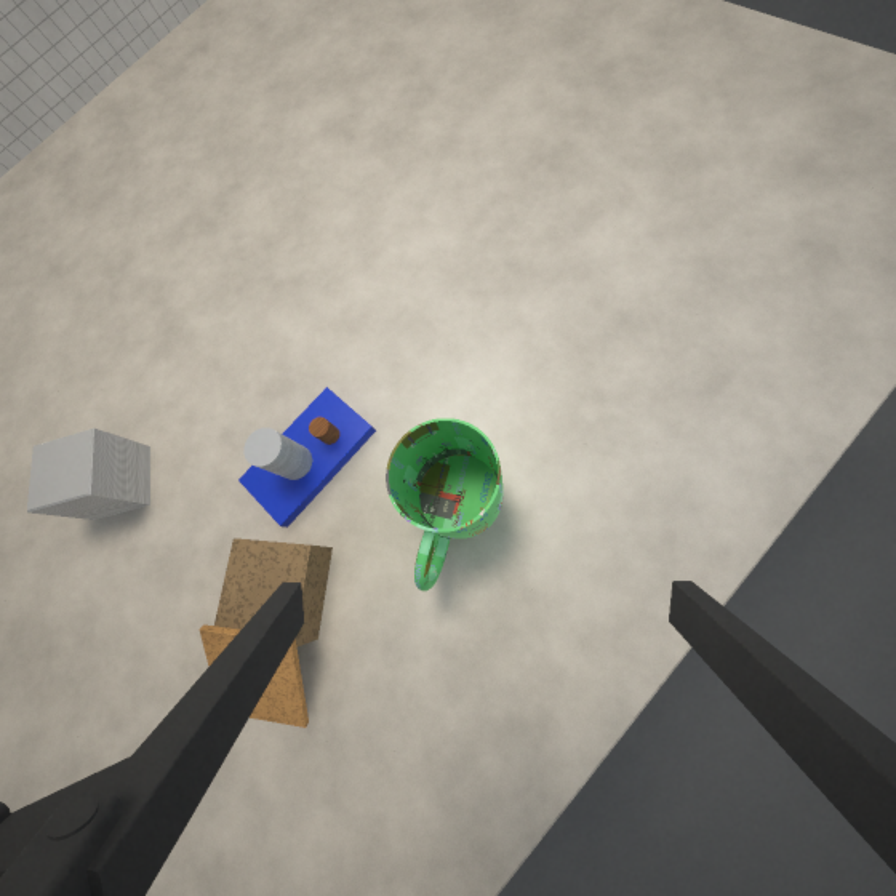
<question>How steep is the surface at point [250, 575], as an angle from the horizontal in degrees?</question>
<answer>0°</answer>
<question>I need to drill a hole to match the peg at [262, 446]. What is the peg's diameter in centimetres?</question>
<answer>3.1 cm</answer>
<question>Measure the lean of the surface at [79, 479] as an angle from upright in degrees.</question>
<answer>90°</answer>
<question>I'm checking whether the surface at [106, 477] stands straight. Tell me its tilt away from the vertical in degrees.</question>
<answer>0°</answer>
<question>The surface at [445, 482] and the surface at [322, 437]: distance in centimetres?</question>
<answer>11.1 cm</answer>
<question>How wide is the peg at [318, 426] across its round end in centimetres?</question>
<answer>1.8 cm</answer>
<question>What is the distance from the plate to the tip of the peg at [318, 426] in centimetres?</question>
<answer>2.3 cm</answer>
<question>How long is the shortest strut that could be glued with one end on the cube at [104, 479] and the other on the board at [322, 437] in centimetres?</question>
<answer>9.8 cm</answer>
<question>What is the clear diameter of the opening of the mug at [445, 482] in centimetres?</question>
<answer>7.1 cm</answer>
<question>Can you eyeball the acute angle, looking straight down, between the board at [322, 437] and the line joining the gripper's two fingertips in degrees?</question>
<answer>48°</answer>
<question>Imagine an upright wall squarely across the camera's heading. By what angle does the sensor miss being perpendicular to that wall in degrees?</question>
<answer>19°</answer>
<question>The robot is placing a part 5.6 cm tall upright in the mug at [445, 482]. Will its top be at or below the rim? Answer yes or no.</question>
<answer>Yes</answer>
